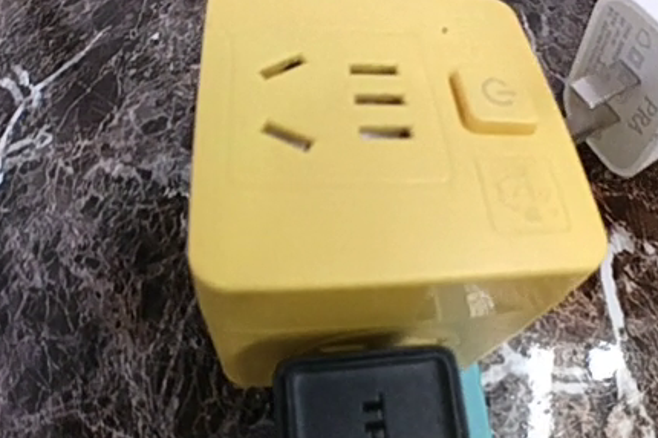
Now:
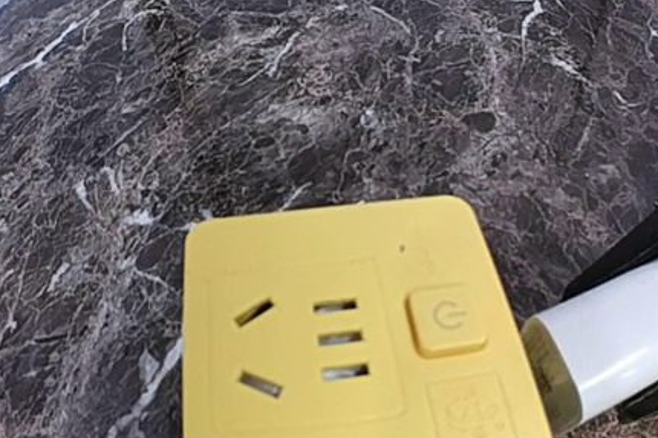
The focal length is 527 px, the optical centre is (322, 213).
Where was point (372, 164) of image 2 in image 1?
[169, 2]
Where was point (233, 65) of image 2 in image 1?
out of view
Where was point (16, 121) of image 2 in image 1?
out of view
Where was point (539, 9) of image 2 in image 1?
out of view
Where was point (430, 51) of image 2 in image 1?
out of view
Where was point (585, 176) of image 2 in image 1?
out of view
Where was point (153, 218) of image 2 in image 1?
out of view
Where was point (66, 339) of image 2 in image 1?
out of view
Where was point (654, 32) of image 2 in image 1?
out of view
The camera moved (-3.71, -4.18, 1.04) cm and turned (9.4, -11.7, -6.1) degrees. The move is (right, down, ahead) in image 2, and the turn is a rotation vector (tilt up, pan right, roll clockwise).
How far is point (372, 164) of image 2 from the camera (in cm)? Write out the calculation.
Same point in image 1: (169, 2)
Lens distortion: too large to triangulate
Estimated depth ≈ 23.9 cm
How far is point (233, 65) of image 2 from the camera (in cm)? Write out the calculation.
Same point in image 1: out of view, so can't triangulate
Estimated depth ≈ 30.2 cm
